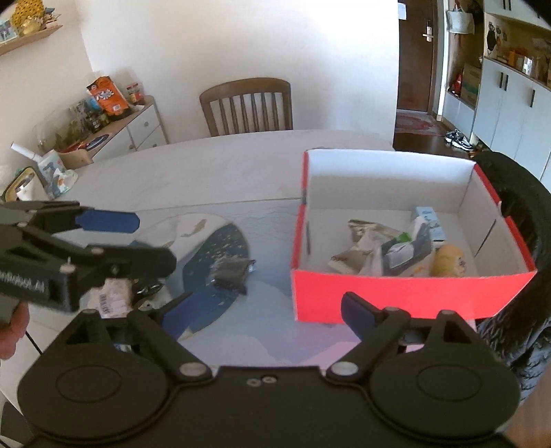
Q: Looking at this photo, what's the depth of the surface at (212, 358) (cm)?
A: 27.4 cm
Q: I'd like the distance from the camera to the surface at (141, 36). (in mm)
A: 881 mm
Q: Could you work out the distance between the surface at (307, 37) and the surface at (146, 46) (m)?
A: 0.803 m
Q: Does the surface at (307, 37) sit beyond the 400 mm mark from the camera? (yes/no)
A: yes
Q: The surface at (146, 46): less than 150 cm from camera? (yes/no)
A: yes
